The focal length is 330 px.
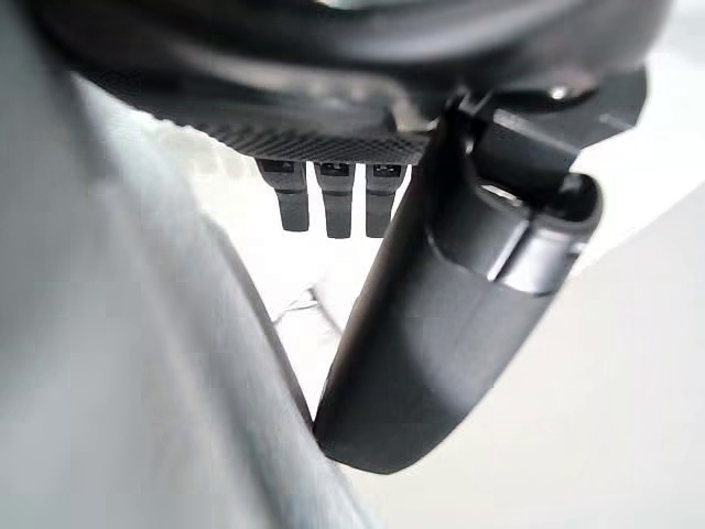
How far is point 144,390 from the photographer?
0.208ft

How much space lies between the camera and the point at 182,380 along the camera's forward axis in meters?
0.07

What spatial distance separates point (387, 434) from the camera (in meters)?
0.09

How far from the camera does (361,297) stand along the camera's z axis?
7.8 cm

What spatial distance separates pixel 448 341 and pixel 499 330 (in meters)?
0.01

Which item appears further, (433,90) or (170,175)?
(170,175)

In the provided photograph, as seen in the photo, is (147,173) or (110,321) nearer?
(110,321)

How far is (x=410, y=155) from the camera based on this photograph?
0.08 metres

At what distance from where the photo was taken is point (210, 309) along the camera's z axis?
0.328 ft

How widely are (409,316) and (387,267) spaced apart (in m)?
0.01

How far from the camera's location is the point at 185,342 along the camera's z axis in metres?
0.07

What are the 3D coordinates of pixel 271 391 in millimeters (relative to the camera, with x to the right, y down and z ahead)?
(-31, 37, 108)

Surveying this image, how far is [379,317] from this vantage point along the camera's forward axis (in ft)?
0.24

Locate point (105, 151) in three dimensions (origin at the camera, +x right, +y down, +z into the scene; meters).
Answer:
(-0.061, -0.029, 0.077)

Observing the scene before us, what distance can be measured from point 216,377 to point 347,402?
0.03 m

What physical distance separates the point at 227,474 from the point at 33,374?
0.152 feet

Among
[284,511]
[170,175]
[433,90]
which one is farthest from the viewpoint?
[170,175]
